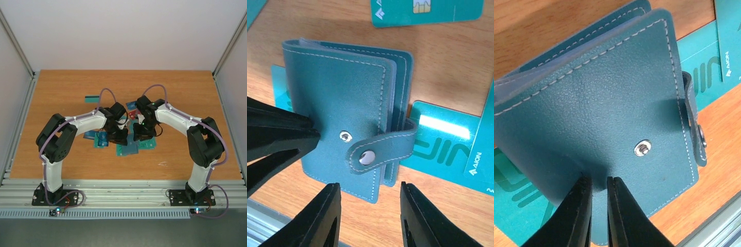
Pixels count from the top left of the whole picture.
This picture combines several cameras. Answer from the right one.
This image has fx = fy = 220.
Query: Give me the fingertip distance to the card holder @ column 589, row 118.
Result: Around 36 millimeters to the card holder @ column 589, row 118.
